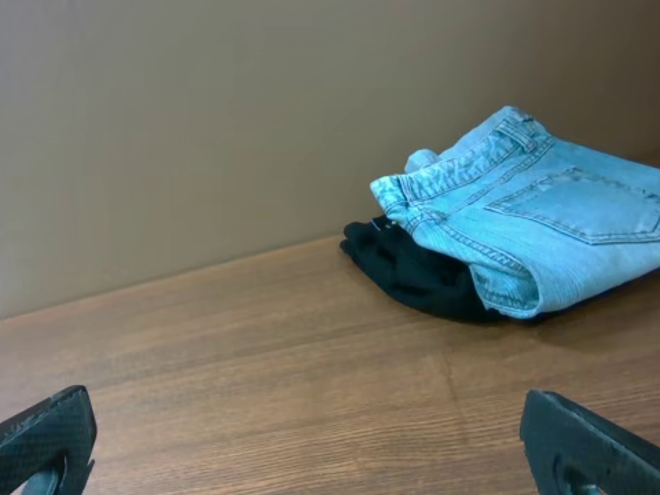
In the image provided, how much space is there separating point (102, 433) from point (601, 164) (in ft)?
1.76

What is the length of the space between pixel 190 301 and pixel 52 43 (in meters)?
0.34

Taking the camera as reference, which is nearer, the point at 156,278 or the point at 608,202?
the point at 608,202

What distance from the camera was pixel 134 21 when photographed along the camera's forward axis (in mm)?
492

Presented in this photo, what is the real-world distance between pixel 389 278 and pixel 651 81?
432 mm

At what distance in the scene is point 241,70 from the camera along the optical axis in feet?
1.72

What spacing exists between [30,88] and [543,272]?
587 millimetres

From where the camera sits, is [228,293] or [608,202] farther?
[228,293]

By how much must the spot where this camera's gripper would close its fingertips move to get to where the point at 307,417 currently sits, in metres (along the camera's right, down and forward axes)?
(-0.015, 0.096, 0.249)

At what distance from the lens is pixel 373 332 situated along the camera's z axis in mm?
418

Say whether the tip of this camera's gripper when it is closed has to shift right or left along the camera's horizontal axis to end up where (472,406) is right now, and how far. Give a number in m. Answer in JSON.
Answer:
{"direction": "right", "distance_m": 0.103}

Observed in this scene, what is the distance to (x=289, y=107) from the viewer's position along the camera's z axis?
1.804 feet

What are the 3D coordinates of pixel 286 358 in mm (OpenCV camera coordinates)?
(-40, 103, 414)

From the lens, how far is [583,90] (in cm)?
56.3

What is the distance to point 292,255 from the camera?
60.9 centimetres

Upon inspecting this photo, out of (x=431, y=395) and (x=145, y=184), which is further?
(x=145, y=184)

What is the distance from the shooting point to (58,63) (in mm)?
507

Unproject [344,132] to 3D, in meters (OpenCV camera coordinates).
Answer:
(0.018, -0.146, 0.570)

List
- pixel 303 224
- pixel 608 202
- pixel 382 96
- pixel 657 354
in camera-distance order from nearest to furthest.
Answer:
pixel 657 354 → pixel 608 202 → pixel 382 96 → pixel 303 224

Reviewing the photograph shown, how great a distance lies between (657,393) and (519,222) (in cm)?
16.2

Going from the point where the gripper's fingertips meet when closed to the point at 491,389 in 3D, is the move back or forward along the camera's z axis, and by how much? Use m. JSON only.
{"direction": "forward", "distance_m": 0.229}

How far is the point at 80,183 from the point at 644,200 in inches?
24.95

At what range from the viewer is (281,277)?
0.56 meters

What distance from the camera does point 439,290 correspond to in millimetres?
388

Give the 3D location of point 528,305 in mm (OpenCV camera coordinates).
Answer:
(150, 44, 340)

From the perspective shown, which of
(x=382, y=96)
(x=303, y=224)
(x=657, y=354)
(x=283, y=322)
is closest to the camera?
(x=657, y=354)

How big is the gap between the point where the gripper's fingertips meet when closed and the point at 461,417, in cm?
24.8
